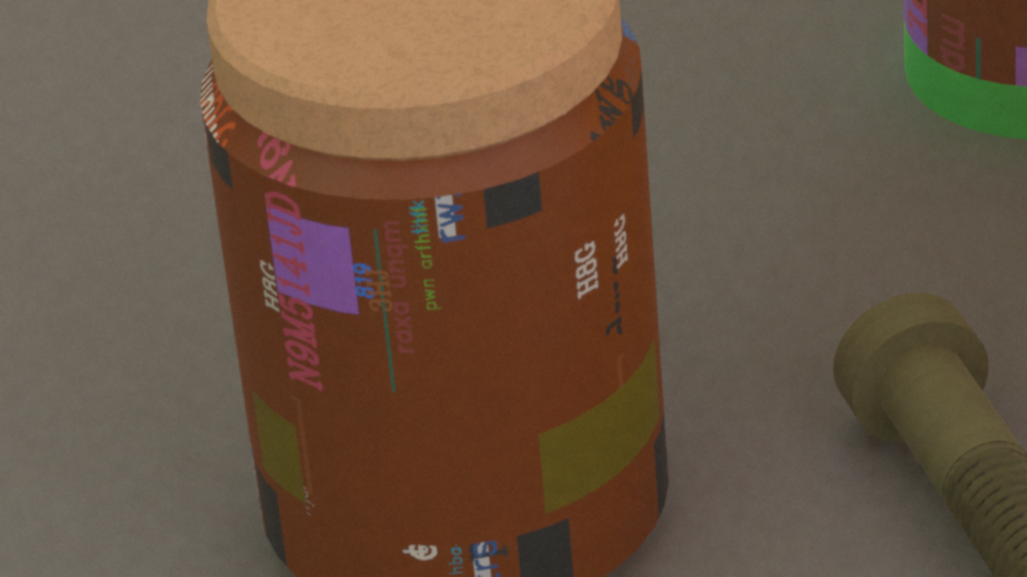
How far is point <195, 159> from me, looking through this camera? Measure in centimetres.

around 91.1 centimeters

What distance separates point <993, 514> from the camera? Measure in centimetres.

around 74.3 centimeters

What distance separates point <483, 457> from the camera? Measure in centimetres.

around 72.9 centimeters

